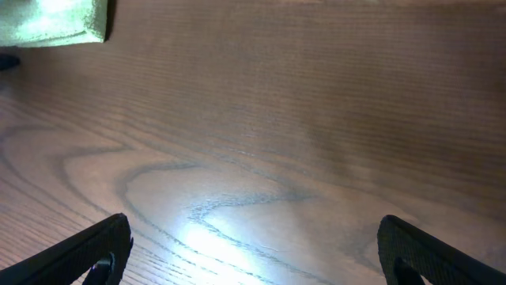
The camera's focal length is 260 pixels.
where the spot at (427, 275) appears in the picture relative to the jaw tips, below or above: Below.
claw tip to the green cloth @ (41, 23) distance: 35.9 centimeters.
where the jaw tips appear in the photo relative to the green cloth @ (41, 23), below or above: Below.
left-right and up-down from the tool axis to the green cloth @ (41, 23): 24.5 centimeters left / 7.3 centimeters up.
